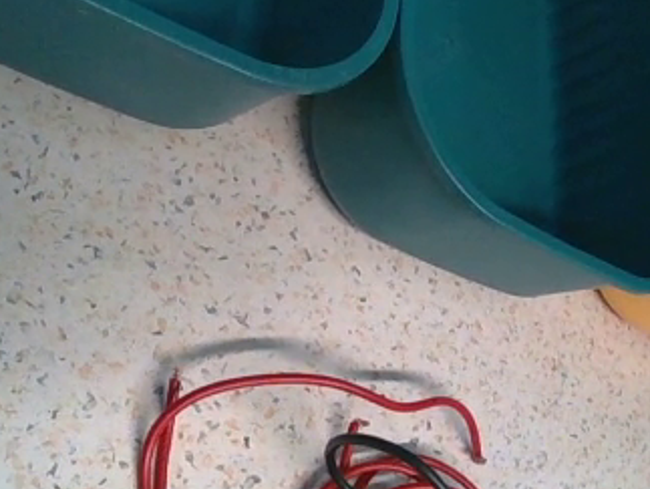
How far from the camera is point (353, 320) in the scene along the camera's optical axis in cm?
27.9

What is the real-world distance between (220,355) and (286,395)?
0.090ft

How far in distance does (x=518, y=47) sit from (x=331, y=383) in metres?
0.214

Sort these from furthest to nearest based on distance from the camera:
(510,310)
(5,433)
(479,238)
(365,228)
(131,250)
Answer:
(510,310)
(365,228)
(479,238)
(131,250)
(5,433)

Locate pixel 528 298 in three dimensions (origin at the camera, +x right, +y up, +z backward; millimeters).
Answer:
(90, -24, -346)

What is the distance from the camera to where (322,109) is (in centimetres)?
27.0

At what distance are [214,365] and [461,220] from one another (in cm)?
8.9

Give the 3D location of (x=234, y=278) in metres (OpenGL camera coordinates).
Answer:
(-0.029, -0.011, -0.253)

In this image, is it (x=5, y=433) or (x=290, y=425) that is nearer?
(x=5, y=433)

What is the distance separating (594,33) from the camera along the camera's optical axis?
383mm

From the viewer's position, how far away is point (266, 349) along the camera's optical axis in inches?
9.99

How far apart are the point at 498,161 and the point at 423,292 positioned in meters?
0.081

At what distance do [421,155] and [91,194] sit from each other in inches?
3.83

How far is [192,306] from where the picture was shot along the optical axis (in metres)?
0.240

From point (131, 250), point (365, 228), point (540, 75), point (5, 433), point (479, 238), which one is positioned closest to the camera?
point (5, 433)

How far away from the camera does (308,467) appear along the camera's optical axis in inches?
9.92

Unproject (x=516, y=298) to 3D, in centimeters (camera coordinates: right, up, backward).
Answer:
(8.3, -2.4, -34.1)

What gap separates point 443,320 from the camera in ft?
1.013

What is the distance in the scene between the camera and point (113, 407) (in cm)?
21.7

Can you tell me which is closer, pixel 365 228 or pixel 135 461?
pixel 135 461

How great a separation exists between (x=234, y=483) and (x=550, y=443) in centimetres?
15.6

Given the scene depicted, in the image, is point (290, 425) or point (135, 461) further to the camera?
point (290, 425)

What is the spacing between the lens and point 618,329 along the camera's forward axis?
38.4cm
